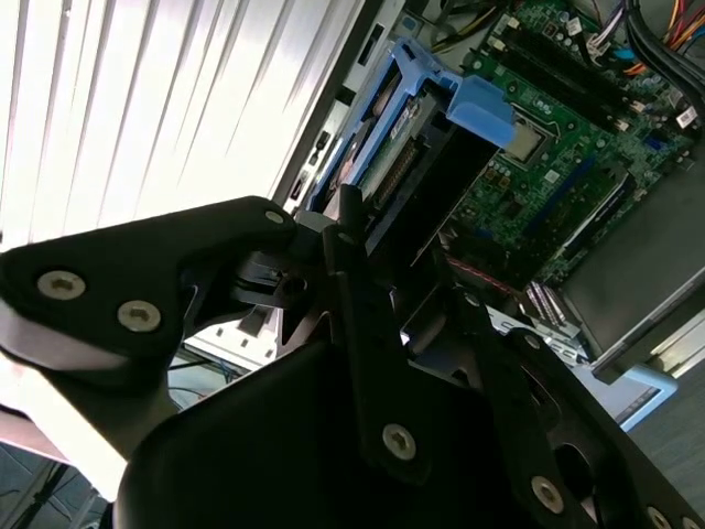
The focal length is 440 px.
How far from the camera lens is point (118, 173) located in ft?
1.72

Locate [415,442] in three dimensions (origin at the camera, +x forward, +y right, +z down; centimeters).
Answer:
(6.8, 1.0, 2.8)

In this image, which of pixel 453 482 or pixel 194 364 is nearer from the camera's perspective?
pixel 453 482

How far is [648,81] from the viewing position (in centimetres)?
40.8

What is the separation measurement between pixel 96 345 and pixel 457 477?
0.06 meters

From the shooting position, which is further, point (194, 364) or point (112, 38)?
point (194, 364)

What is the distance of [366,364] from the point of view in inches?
3.06

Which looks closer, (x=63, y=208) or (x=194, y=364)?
(x=63, y=208)

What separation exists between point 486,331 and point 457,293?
0.02m

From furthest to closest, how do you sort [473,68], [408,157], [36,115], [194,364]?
[194,364] → [36,115] → [473,68] → [408,157]

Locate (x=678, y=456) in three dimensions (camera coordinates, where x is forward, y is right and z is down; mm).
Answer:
(2004, 1517, 905)

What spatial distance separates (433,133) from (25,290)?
10.3cm

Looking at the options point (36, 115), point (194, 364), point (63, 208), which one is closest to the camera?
point (36, 115)

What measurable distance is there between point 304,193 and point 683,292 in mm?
325

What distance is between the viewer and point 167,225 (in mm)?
91

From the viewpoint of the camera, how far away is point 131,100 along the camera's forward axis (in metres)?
0.48

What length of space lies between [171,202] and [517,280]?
41.9 centimetres

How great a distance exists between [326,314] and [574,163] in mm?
455

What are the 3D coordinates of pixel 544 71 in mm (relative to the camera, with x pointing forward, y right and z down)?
(414, 185, -183)

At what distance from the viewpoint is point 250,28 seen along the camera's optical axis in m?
0.43

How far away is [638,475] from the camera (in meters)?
0.09

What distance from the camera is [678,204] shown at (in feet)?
1.39

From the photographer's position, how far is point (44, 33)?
0.45 metres
